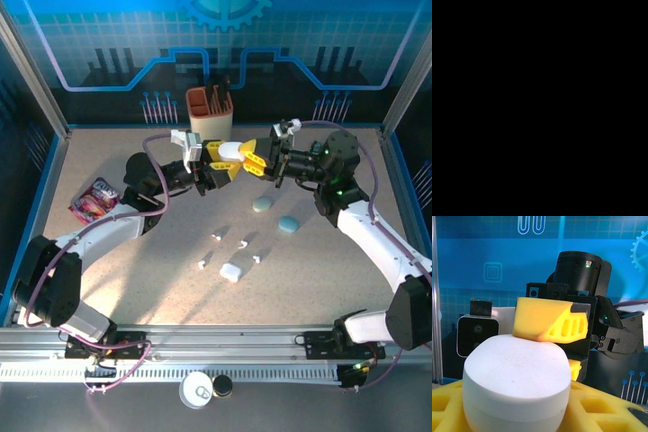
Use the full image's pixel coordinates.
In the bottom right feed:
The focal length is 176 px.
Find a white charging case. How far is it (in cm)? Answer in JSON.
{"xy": [517, 382], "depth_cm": 5.2}
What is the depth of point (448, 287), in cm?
72.3
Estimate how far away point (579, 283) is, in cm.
21.0
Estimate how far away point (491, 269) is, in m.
0.677
